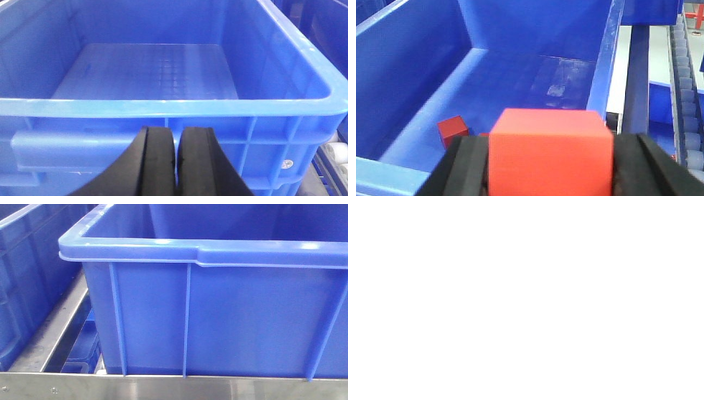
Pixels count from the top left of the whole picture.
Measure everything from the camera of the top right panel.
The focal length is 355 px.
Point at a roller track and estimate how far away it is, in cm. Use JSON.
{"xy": [692, 118], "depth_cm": 57.7}
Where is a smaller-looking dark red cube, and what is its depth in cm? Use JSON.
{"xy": [452, 130], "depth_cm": 50.8}
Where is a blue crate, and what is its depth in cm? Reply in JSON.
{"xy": [533, 45], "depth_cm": 71.3}
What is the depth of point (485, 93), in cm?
62.5
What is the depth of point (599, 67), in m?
0.400
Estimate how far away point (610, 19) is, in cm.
49.8
